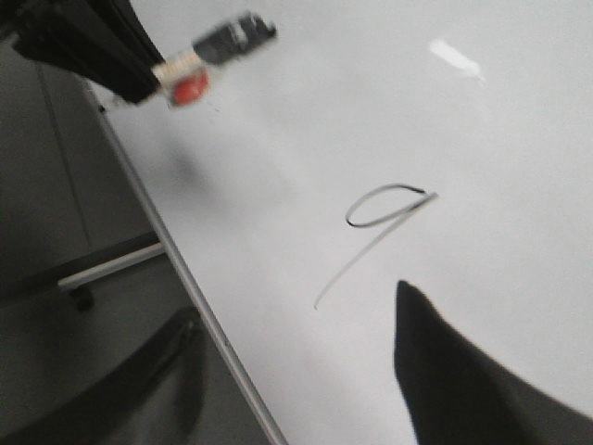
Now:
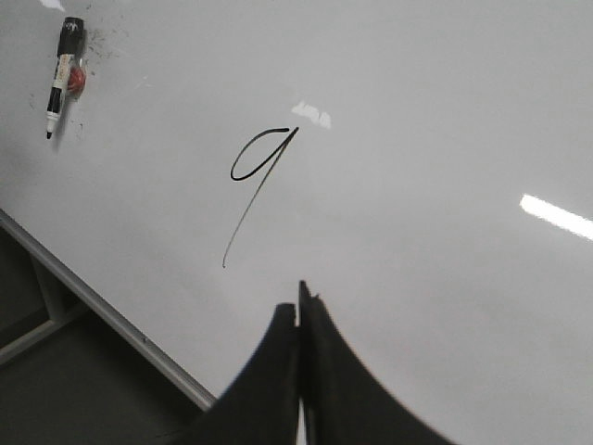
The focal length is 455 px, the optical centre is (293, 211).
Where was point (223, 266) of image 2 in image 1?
[315, 307]
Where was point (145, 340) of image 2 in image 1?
[226, 341]
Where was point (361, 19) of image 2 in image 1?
[558, 89]
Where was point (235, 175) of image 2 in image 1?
[351, 220]
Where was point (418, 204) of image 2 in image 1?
[559, 344]
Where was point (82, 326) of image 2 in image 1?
hidden
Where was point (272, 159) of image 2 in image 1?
[396, 219]
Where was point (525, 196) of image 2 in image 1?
out of view
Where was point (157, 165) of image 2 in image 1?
[275, 175]
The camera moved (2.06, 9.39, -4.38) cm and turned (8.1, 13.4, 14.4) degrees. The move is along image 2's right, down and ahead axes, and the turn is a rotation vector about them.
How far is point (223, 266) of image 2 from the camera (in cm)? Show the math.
In image 1: (315, 307)
Lens distortion: small
With the camera's turn undone = (315, 307) rotated by (-8.1, -13.4, -14.4) degrees = (240, 382)
Shift in y = 382 - 266 = 116 px
Pixels from centre = 382 - 211 = 171 px
Depth = (focal length × move down - pixels from centre × move ahead) / shift = (455 × 9.39 - 171 × (-4.38)) / 116 = (4272.45 - (-748.98)) / 116 = 5021.43 / 116 = 43.3 cm
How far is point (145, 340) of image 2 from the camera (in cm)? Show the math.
In image 1: (226, 341)
Lens distortion: small
With the camera's turn undone = (226, 341) rotated by (-8.1, -13.4, -14.4) degrees = (153, 452)
Shift in y = 452 - 340 = 112 px
Pixels from centre = 452 - 211 = 241 px
Depth = (focal length × move down - pixels from centre × move ahead) / shift = (455 × 9.39 - 241 × (-4.38)) / 112 = (4272.45 - (-1055.58)) / 112 = 5328.03 / 112 = 47.6 cm
